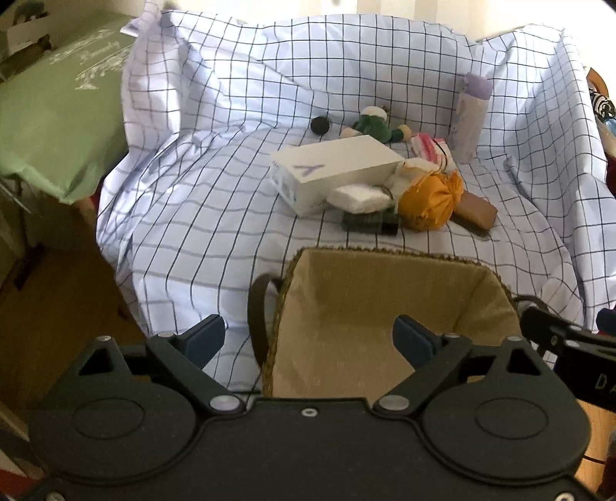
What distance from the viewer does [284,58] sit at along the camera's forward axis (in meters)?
0.470

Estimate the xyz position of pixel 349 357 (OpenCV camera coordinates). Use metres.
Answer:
(0.040, 0.113, 0.290)

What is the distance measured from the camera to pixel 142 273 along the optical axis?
1.019ft

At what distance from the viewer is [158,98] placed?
37.1cm

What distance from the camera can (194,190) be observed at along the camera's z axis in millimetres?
395

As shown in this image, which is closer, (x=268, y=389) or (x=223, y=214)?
(x=268, y=389)

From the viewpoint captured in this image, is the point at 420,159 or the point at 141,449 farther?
the point at 420,159

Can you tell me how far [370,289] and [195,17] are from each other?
618 mm

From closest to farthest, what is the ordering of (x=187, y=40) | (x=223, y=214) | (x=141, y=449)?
(x=141, y=449) < (x=223, y=214) < (x=187, y=40)

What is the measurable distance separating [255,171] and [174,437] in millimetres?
435

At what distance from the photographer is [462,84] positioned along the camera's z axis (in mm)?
412

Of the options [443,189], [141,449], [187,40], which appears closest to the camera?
[141,449]

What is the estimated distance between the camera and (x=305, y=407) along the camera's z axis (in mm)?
59

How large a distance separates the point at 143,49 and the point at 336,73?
1.251 ft

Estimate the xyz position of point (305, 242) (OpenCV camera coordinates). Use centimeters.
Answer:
(-0.7, -1.0, 33.5)

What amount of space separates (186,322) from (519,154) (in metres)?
0.678

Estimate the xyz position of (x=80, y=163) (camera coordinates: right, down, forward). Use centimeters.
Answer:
(-29.1, -11.0, 26.2)

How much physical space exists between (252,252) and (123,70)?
0.352 metres

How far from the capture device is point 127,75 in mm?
318

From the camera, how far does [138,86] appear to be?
34.3 centimetres

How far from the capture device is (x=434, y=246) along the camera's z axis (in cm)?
33.2

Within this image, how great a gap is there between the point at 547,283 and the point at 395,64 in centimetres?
47.7

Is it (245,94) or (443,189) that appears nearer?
(443,189)
